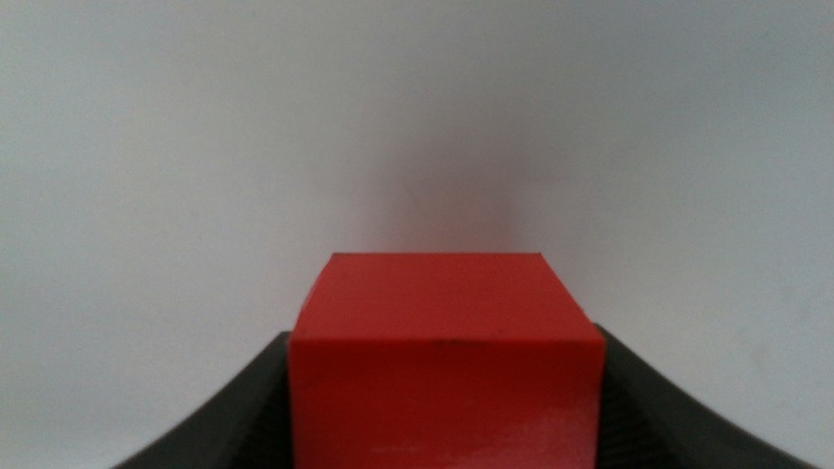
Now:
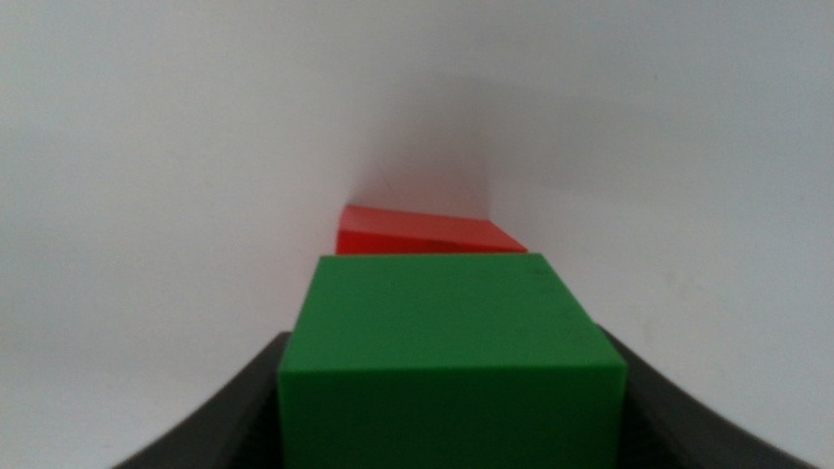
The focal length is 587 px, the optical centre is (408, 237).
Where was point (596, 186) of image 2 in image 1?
[690, 167]
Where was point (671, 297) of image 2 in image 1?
[794, 305]
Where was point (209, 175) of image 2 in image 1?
[179, 192]
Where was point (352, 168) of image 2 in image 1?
[361, 169]
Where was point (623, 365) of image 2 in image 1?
on the gripper
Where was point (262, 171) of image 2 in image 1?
[246, 181]
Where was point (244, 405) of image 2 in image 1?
on the gripper
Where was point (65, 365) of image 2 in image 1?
[36, 432]
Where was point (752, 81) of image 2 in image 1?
out of view
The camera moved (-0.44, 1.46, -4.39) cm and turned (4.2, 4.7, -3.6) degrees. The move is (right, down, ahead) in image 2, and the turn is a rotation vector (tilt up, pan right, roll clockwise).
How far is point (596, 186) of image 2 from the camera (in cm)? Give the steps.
In image 1: (690, 167)
Lens distortion: small
Corrected for the turn = (690, 167) rotated by (-4.2, -4.7, 3.6) degrees = (634, 228)
Parallax in y = 228 - 186 = 42 px
Pixels from centre = 228 - 237 = -9 px
Depth = (focal length · move down - pixels from centre · move ahead) / parallax = (587 · 1.46 - (-9) · (-4.39)) / 42 = (857.02 - 39.51) / 42 = 817.51 / 42 = 19.5 cm
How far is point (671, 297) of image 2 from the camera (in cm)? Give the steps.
In image 1: (794, 305)
Lens distortion: small
Corrected for the turn = (794, 305) rotated by (-4.2, -4.7, 3.6) degrees = (727, 367)
Parallax in y = 367 - 297 = 70 px
Pixels from centre = 367 - 237 = 130 px
Depth = (focal length · move down - pixels from centre · move ahead) / parallax = (587 · 1.46 - 130 · (-4.39)) / 70 = (857.02 - (-570.7)) / 70 = 1427.72 / 70 = 20.4 cm
